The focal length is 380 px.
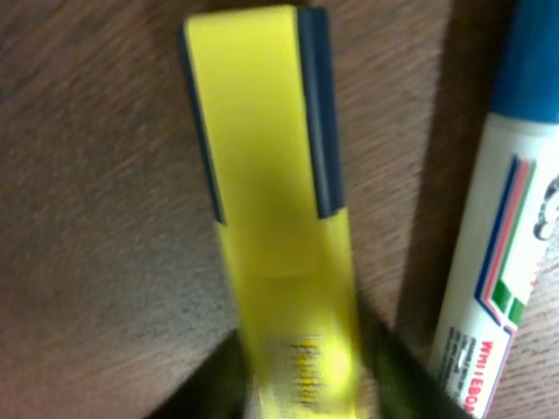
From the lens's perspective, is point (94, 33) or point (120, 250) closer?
point (94, 33)

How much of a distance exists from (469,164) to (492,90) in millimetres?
14

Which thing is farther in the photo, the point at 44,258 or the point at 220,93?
the point at 44,258

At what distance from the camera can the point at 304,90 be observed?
0.06m

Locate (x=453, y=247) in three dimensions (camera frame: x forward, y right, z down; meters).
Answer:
(0.079, 0.038, 0.008)

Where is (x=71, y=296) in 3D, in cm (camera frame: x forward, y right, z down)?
(10.0, -5.2, 2.2)

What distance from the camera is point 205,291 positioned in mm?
94

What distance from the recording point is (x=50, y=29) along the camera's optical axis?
7.2cm

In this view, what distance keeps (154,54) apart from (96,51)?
0.036 ft

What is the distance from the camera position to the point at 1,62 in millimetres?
76

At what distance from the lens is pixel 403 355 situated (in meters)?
0.07

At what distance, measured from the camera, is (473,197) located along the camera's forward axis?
6.6 cm

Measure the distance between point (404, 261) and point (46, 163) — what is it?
3.16 inches

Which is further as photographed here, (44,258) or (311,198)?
(44,258)

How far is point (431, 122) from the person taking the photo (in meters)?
0.07

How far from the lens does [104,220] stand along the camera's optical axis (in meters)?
0.09

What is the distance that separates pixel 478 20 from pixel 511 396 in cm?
9.5
